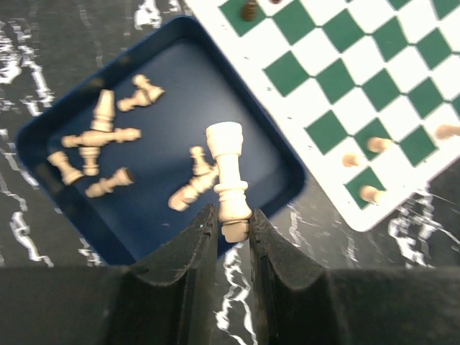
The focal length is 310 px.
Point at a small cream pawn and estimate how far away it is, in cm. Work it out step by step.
Location: (58, 158)
Edge pixels: (55, 152), (75, 181)
Size in the image = sqrt((75 - 55)**2 + (181 - 152)**2) = 35 px
Actual size ~ 3.2 cm
Depth = focal length * actual size / size in the image = 310 * 3.2 / 35 = 28.3 cm
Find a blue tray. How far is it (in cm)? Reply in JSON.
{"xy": [126, 221], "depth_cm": 30.9}
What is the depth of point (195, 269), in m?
0.073
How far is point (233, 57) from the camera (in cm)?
30.8
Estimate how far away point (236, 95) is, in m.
0.310
